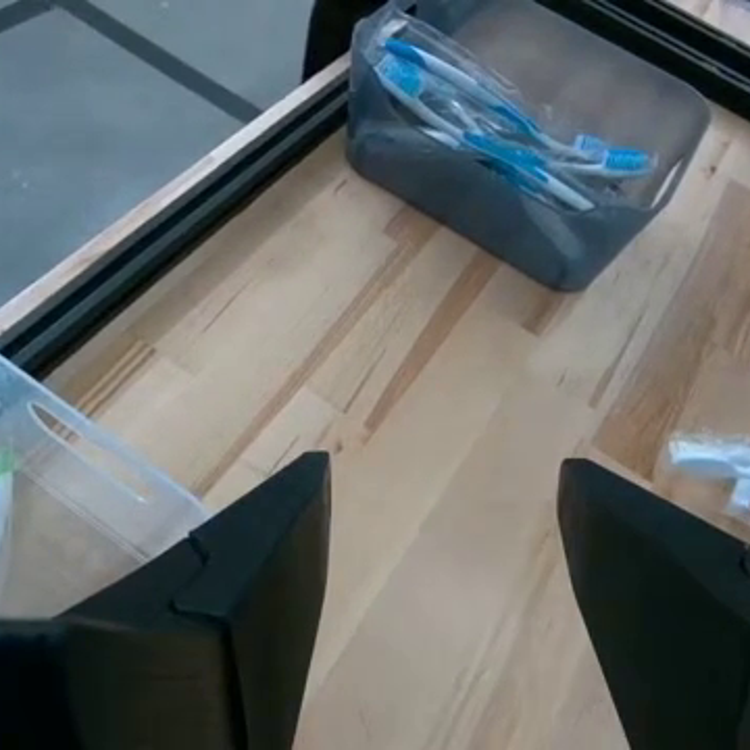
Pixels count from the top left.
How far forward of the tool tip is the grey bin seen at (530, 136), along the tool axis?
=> Something like 350 millimeters.
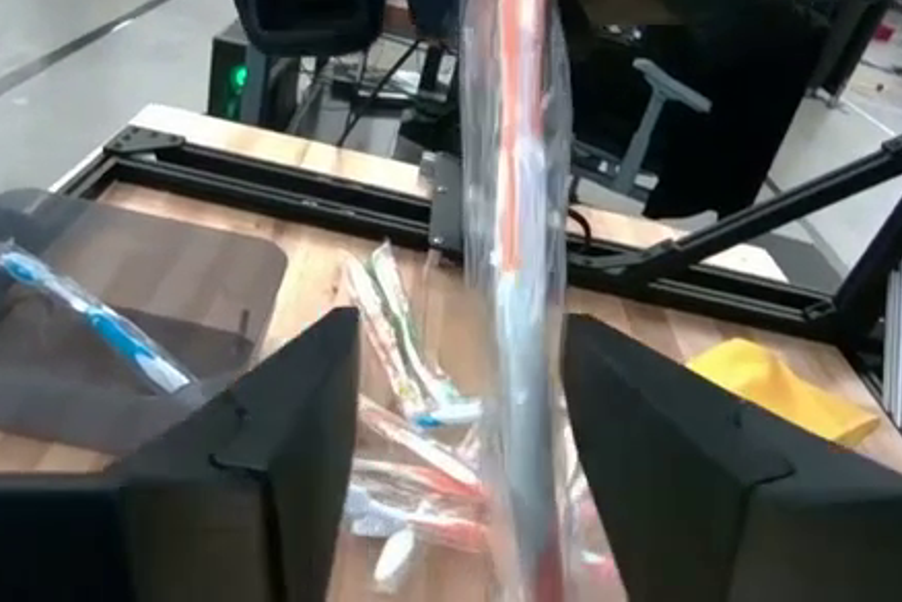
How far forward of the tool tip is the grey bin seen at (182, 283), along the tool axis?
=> Something like 362 millimeters.
